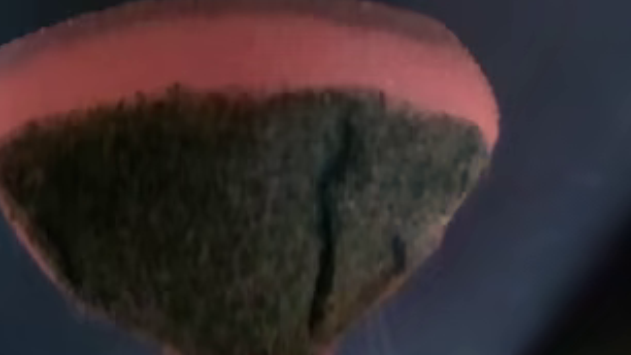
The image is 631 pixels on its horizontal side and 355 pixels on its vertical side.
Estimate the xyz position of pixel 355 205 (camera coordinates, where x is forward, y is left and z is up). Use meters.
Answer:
(0.083, -0.005, -0.003)

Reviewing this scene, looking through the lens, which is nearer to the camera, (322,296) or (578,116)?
(322,296)

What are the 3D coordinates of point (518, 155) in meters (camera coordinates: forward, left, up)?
(0.146, -0.042, 0.005)

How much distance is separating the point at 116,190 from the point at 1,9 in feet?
0.239

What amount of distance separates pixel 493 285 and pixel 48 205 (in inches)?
4.42

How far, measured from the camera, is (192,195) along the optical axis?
7.7 cm

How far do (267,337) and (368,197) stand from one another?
2.1 centimetres

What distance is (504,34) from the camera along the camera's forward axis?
0.438ft

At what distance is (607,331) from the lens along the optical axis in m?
0.155

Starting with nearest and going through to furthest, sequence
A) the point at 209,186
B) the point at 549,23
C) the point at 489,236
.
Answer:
the point at 209,186 < the point at 549,23 < the point at 489,236

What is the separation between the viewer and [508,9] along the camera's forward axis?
13.1 cm

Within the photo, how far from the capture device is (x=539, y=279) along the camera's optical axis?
160 mm

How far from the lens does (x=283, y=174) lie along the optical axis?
7.8cm

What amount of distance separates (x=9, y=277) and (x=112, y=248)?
0.094 meters

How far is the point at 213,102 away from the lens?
0.077m

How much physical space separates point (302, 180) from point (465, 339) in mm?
104

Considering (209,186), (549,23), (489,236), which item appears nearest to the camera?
(209,186)

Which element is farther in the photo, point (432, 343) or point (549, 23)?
point (432, 343)

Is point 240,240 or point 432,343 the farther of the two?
point 432,343

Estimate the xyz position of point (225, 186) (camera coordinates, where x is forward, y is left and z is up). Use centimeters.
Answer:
(7.7, 1.0, -0.1)

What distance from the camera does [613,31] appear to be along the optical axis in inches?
5.28

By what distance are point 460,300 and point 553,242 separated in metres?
0.025

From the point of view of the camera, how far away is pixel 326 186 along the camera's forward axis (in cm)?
8.0
